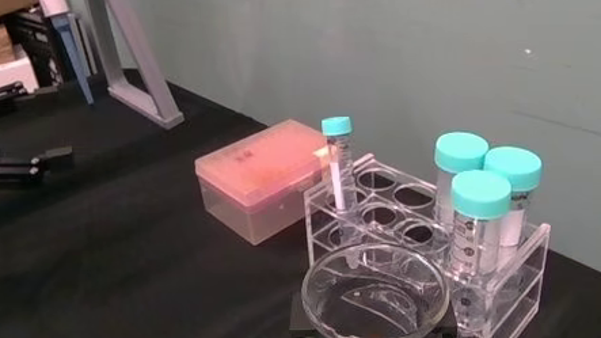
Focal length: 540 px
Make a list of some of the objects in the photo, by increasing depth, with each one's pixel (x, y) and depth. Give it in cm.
1. tube with teal cap: [480, 197], 29.8 cm
2. tube with teal cap: [522, 169], 31.9 cm
3. tube with teal cap: [457, 152], 34.1 cm
4. tube with teal cap: [338, 130], 38.5 cm
5. pink plastic box: [255, 185], 44.3 cm

